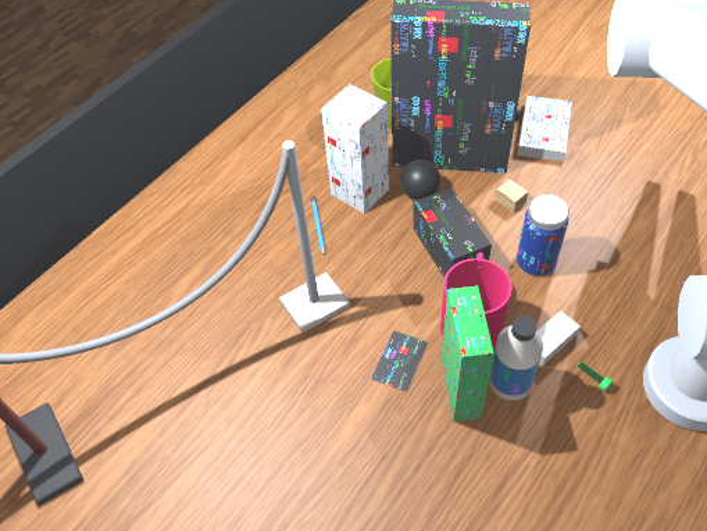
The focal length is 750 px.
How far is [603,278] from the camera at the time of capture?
113.9cm

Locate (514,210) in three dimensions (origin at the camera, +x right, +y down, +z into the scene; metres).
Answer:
(0.262, -0.089, 1.221)

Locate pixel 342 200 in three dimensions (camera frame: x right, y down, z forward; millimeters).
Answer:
(-18, -107, 1256)

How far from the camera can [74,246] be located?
122.6 centimetres

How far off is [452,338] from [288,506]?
299 mm

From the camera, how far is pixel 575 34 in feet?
4.879

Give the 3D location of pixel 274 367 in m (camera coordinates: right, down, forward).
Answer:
(-0.112, 0.146, 1.078)

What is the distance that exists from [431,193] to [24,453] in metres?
0.699

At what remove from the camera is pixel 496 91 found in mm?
1138

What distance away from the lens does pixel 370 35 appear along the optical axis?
151.4 cm

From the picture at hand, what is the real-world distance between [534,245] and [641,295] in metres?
0.186

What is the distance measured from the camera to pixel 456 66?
111.1 cm

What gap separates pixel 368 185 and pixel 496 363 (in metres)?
0.373

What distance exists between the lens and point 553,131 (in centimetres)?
129.8

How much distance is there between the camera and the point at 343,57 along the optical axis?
147.7 cm

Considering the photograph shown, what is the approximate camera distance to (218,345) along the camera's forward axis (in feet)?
3.624
